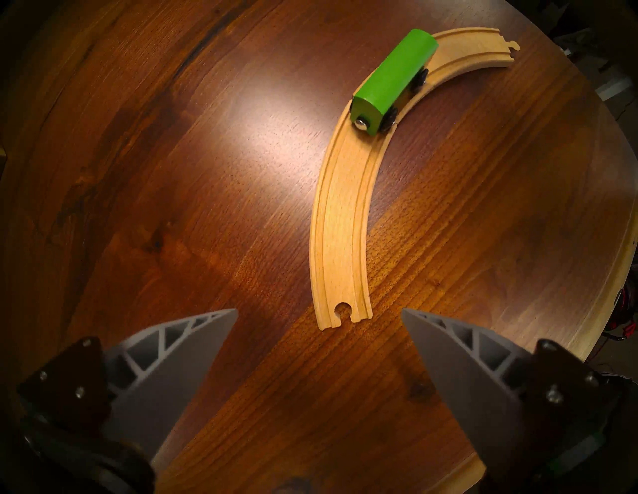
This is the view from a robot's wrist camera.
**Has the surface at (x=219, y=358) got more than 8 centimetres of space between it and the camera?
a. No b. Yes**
b. Yes

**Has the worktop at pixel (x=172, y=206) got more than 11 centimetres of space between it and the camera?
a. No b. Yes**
b. Yes

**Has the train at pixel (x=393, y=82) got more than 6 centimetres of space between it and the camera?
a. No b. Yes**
b. Yes

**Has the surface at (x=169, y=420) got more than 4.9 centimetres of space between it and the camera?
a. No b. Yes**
b. Yes

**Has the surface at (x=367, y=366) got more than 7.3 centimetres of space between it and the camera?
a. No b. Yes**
b. Yes

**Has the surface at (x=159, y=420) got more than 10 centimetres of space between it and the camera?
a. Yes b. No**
b. No

